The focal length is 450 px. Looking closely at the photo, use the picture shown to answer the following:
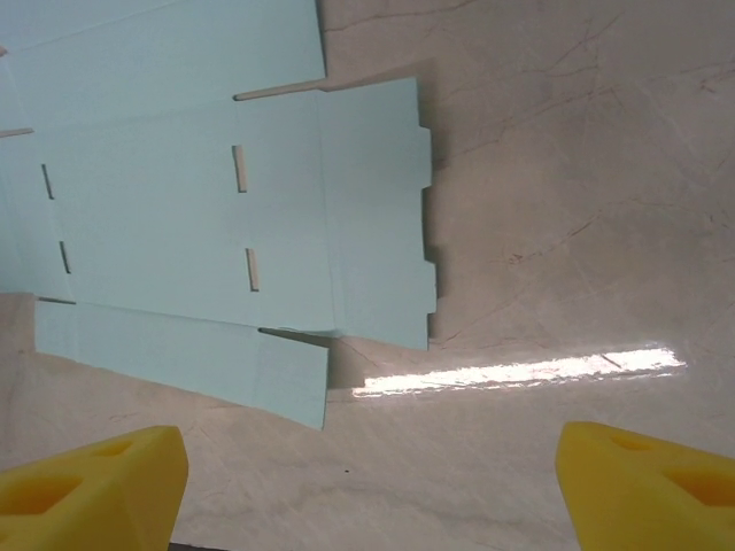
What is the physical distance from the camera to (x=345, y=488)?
215 millimetres

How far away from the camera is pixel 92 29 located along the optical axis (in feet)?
0.70

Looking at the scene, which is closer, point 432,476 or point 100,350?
point 432,476

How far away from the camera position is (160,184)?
220 millimetres

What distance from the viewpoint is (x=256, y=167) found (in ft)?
0.63

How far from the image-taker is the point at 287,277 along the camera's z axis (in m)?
0.20

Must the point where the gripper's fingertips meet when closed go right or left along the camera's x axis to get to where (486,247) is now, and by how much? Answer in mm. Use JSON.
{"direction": "right", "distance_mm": 41}

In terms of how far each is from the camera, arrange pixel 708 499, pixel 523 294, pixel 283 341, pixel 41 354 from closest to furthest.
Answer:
pixel 708 499 < pixel 523 294 < pixel 283 341 < pixel 41 354

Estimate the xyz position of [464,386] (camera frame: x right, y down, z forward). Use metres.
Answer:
(0.039, 0.042, 0.173)

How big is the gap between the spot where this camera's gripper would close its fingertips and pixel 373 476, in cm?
12.6

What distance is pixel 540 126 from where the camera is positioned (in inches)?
5.46

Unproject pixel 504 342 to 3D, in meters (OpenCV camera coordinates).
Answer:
(0.051, 0.023, 0.161)

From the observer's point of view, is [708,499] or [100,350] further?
[100,350]

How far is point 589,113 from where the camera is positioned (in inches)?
5.20

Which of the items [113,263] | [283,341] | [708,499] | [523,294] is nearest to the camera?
[708,499]

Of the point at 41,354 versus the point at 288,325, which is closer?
the point at 288,325

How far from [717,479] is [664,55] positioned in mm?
108

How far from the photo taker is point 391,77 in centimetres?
15.6

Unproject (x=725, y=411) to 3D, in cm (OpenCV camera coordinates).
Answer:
(11.0, 4.1, 13.6)

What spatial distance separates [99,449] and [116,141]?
19.4 centimetres

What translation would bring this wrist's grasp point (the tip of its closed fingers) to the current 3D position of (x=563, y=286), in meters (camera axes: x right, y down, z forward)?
(0.065, -0.032, 0.055)

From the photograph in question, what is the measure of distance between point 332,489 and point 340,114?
0.567 ft

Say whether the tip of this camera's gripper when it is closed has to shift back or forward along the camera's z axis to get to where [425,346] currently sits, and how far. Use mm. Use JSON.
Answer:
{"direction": "forward", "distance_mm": 83}

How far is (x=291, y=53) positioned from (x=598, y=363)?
157 mm

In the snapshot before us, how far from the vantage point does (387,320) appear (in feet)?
0.59

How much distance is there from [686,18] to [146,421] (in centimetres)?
31.3

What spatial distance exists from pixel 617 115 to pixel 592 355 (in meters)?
0.07
